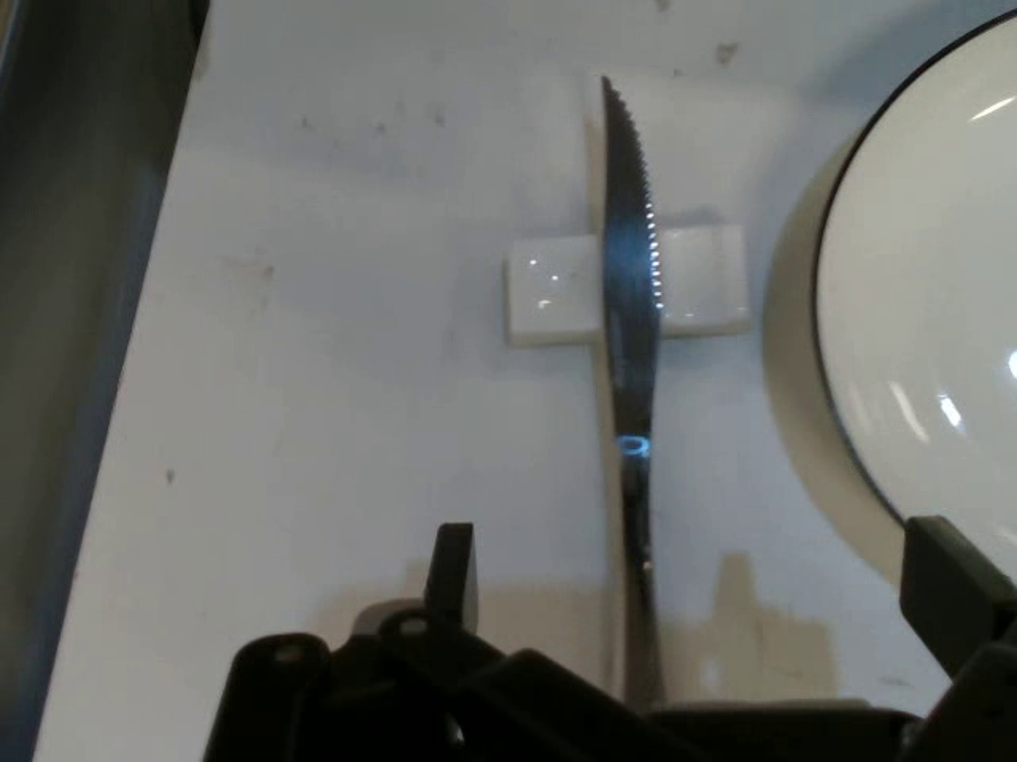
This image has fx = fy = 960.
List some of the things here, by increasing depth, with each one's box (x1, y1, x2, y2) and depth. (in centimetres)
white plate: [815, 14, 1017, 575]; 29.0 cm
silver serrated knife: [602, 78, 663, 710]; 29.5 cm

